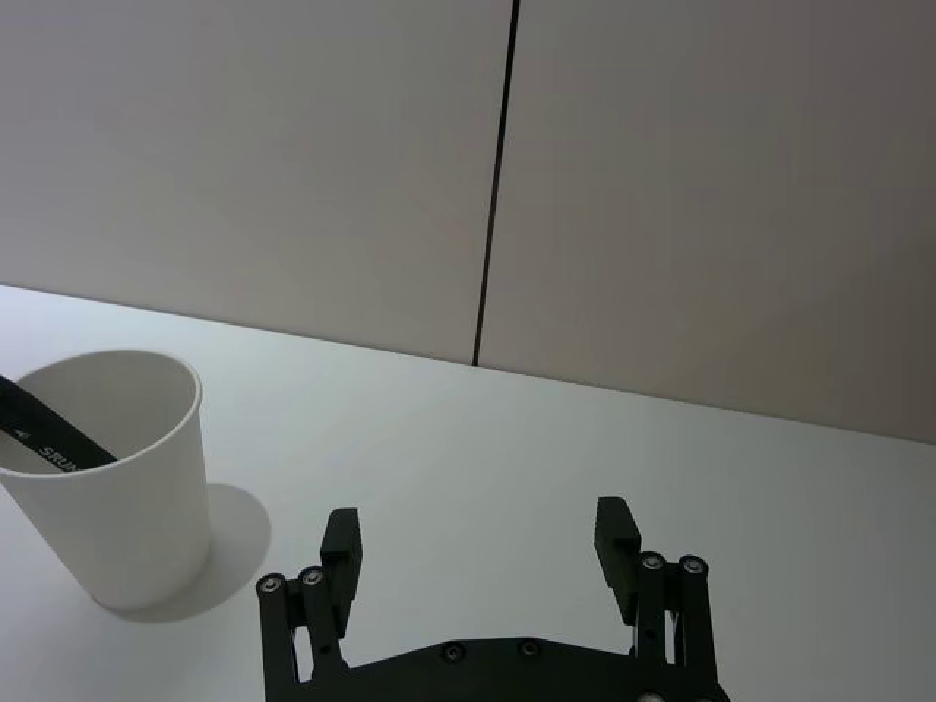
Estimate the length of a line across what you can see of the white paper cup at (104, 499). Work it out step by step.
Real span ≈ 13.0 cm
Endpoints: (95, 353), (111, 607)
Span in pixels = √((111 − 95)² + (607 − 353)²) = 255 px
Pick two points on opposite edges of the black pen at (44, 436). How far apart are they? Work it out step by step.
Real span ≈ 1.8 cm
Endpoints: (35, 451), (59, 416)
Span in pixels = √((59 − 35)² + (451 − 416)²) = 42 px
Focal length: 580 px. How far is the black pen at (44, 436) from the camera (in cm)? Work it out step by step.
Depth = focal length × real span / span in pixels = 580 × 1.8 / 42 = 24.9 cm
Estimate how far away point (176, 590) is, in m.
0.303
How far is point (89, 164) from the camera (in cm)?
45.4
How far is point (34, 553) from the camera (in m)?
0.327
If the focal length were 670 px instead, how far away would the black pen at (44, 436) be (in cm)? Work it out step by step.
Depth = focal length × real span / span in pixels = 670 × 1.8 / 42 = 28.7 cm
